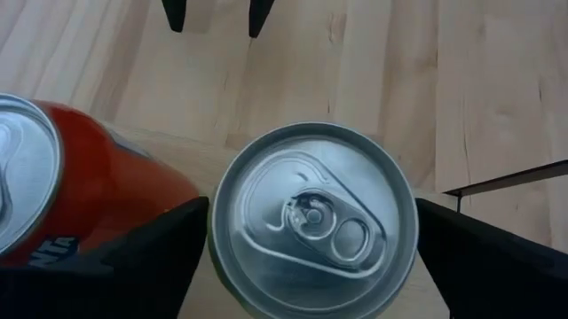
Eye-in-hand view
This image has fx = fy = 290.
What depth would a depth sensor at the camera report for the orange can at x=53, y=195?
A: 9.7 centimeters
B: 4.5 centimeters
=> A: 9.7 centimeters
Looking at this photo, what's the depth of the point at x=351, y=237?
A: 9.0 centimeters
B: 19.5 centimeters
=> A: 9.0 centimeters
For this image, is the point at x=199, y=274 less than 10 centimeters away from the camera?
A: Yes
B: No
=> B: No
From the camera, how far is the point at x=535, y=63?
A: 121.6 centimeters
B: 12.9 centimeters
C: 57.5 centimeters
D: 27.2 centimeters
=> D: 27.2 centimeters
Is the point at x=71, y=51 less than 66 centimeters away from where the picture was taken?
A: Yes
B: No
=> A: Yes
Where along the depth axis is the point at x=516, y=173, counting from the camera?
A: 13.4 centimeters
B: 24.5 centimeters
=> B: 24.5 centimeters
Tell me how far into the scene the point at x=153, y=155 sits, measured from the camera.
A: 26.0 centimeters
B: 74.4 centimeters
C: 44.0 centimeters
D: 15.4 centimeters
=> A: 26.0 centimeters
